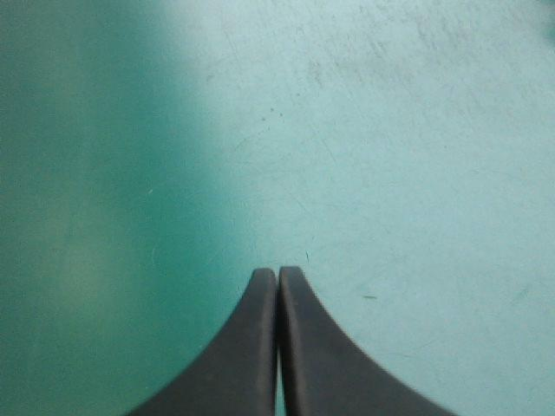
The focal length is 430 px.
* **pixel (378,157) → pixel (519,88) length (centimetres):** 14.5
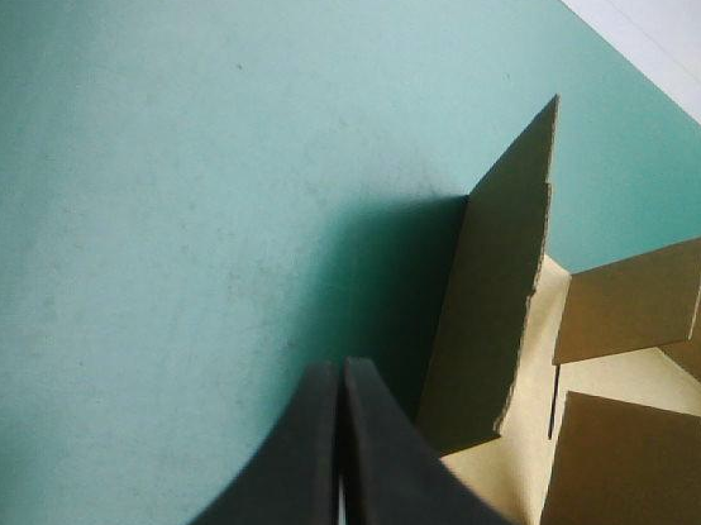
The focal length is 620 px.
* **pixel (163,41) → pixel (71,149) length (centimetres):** 7.0
